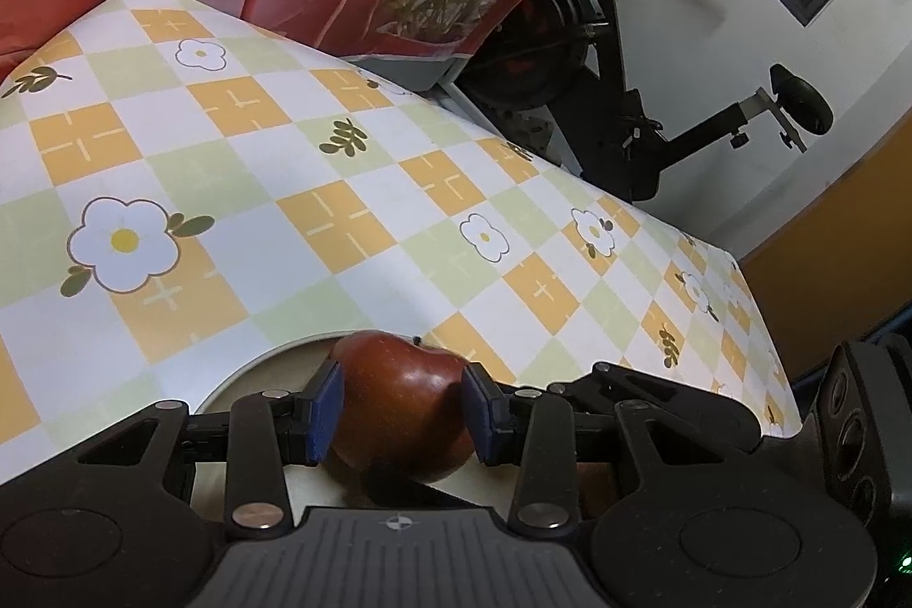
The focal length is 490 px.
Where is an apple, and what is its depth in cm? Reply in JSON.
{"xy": [401, 415], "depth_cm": 14.3}
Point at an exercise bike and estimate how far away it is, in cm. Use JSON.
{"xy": [530, 63], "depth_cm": 129.3}
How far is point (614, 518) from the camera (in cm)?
5.6
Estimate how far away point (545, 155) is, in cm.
153.2
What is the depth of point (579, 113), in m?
1.289
